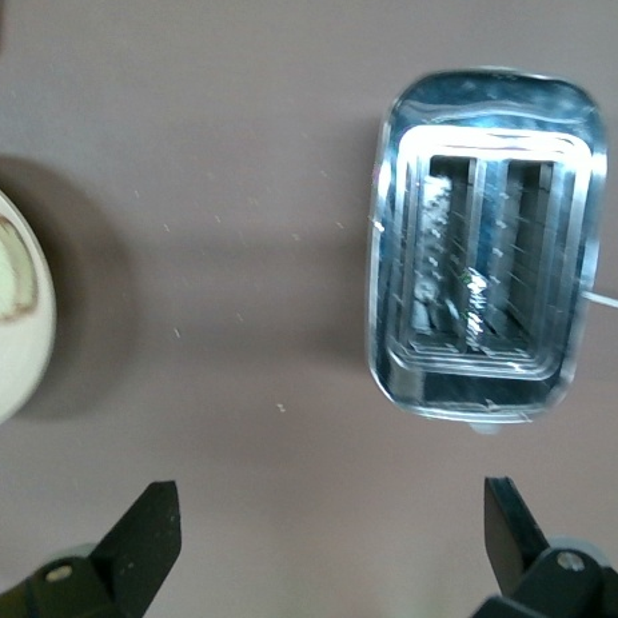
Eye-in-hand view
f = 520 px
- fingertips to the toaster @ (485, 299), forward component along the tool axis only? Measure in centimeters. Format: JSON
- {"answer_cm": 20.6}
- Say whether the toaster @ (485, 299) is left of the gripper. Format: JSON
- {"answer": false}
